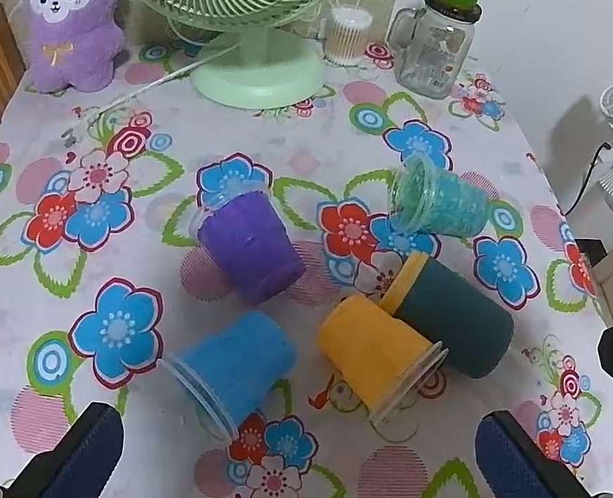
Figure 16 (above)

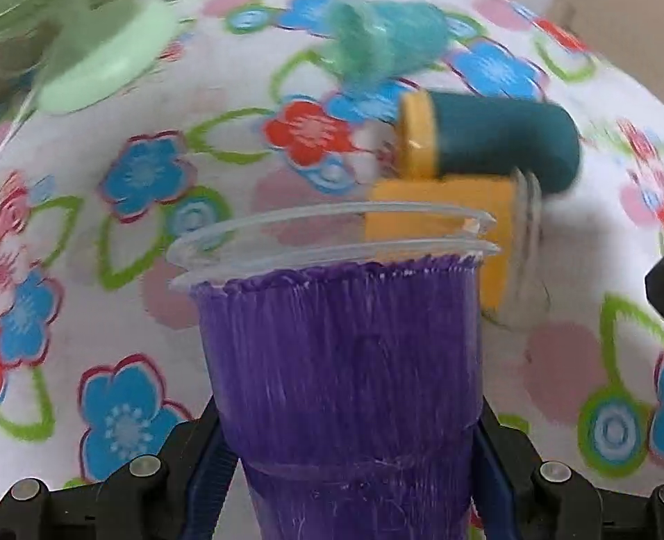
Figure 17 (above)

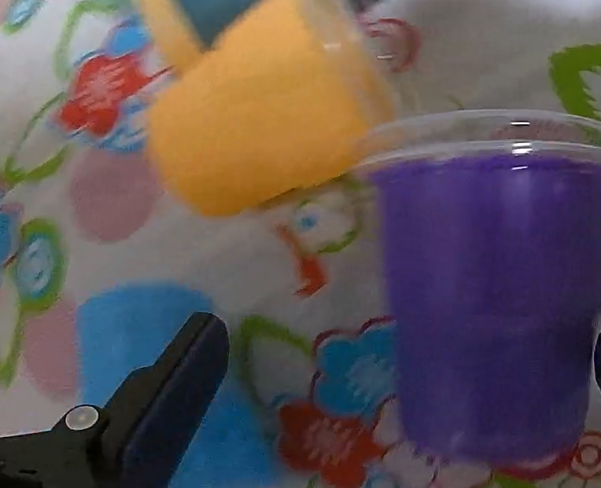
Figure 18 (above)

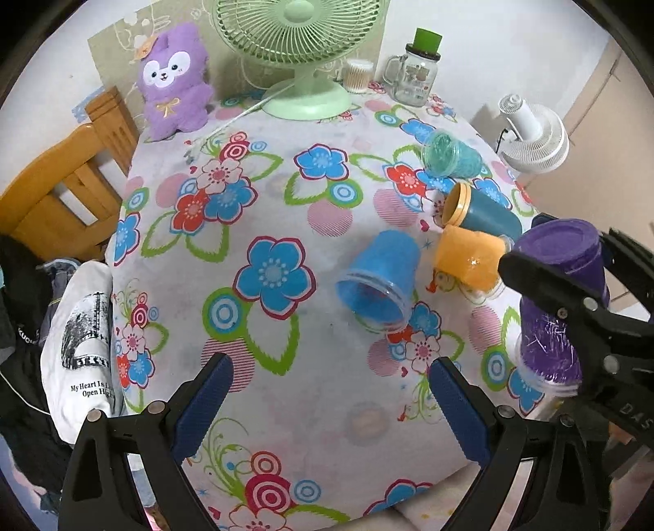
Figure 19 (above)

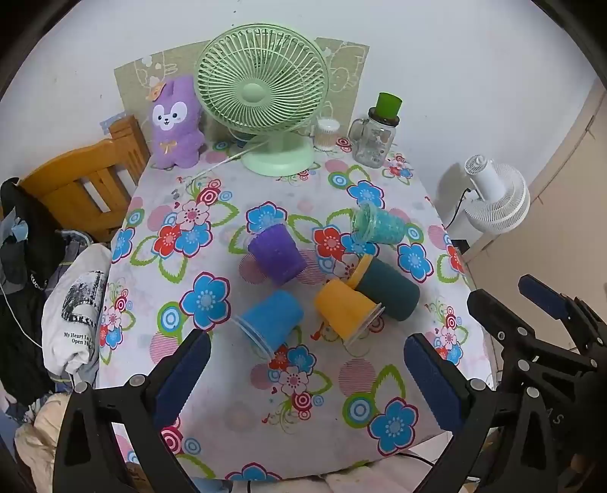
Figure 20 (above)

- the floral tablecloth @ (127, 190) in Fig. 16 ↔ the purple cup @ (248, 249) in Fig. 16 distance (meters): 0.173
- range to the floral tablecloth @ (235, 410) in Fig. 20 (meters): 0.269
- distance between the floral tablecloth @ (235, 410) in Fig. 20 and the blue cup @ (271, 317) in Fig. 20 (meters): 0.150
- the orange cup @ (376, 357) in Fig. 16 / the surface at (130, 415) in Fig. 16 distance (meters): 0.195
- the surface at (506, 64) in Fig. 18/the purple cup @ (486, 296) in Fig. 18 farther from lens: surface at (506, 64) in Fig. 18
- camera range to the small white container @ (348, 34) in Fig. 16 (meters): 0.512
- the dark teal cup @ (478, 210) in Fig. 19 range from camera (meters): 0.256
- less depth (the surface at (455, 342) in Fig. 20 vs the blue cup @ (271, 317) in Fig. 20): blue cup @ (271, 317) in Fig. 20
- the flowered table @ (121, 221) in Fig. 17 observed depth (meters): 0.275
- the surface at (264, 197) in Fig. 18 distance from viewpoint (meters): 0.157
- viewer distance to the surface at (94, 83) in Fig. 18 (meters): 0.249
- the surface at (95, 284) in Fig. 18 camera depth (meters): 0.218
